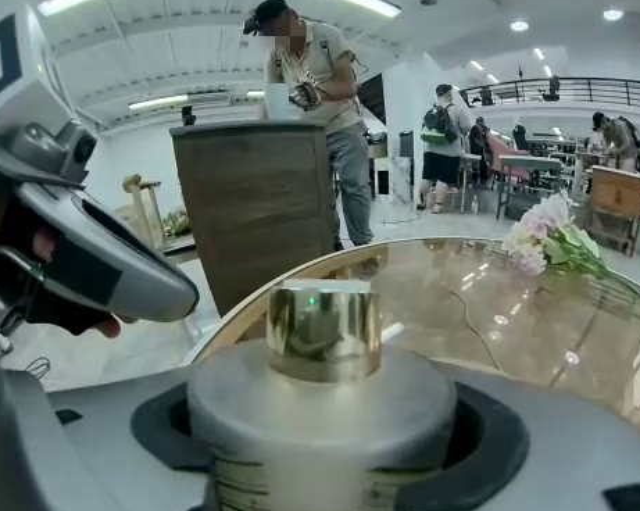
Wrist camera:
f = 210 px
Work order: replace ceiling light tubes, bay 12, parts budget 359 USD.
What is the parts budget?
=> The parts budget is 359 USD.
How far is point 270,272 from where the picture was taken in mm?
=> 700
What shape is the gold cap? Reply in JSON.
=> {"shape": "cylinder"}
Measure the gold cap at 324,333 to point 315,233, straight line. Answer in mm.
=> 687
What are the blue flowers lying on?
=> They're pale pink, on a round table.
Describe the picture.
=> A gripper holds a jar-like object with a shiny gold top by a round glossy table with flowers, while people stand at furniture in a large bright room.
What is the range offset of point 479,256 behind the gold cap at 324,333 in mm?
=> 275
